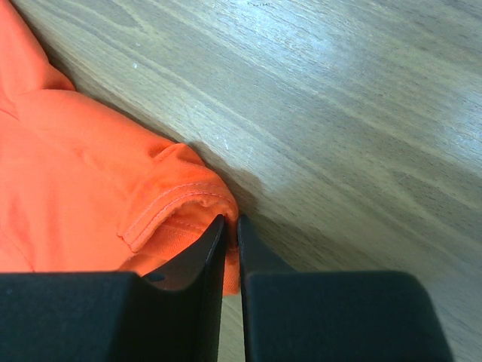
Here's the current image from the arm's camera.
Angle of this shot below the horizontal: 58°
